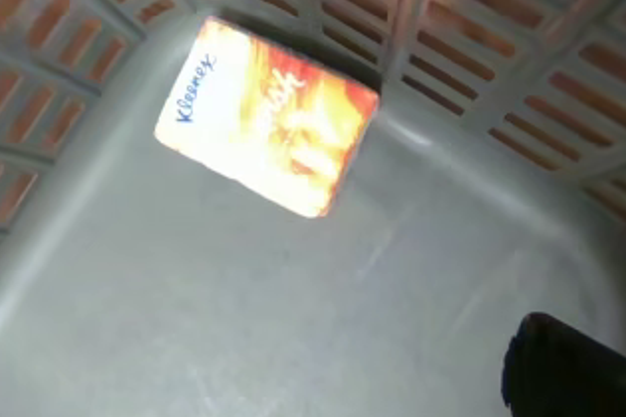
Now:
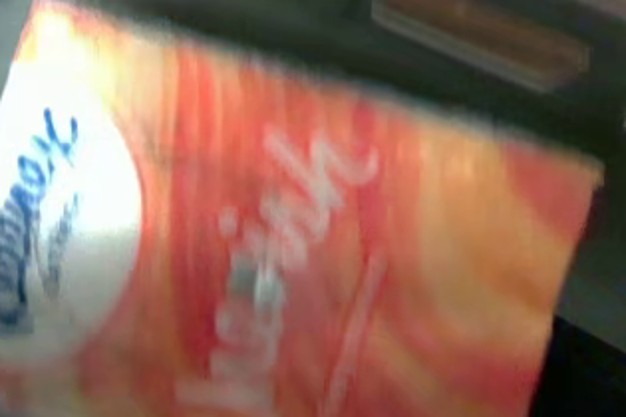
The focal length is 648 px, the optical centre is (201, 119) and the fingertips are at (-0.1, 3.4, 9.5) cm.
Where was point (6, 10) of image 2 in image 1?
[194, 17]
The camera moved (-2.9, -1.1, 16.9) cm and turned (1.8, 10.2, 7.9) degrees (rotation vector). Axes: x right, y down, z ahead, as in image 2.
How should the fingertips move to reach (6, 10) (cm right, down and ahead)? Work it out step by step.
In image 1: (194, 17)
Lens distortion: too large to triangulate
Depth by eye ≈ 9.9 cm
Right of the camera = (x - centre x) × depth / focal length = (6 - 201) × 9.9 / 648 = -3.0 cm
Down from the camera = (y - centre y) × depth / focal length = (10 - 119) × 9.9 / 648 = -1.7 cm
Offset = (right, down, depth) - fingertips = (-3.0, -1.7, 9.9) - (-0.1, 3.4, 9.5) = (-2.9, -5.1, 0.4) cm
Between the fingers? no
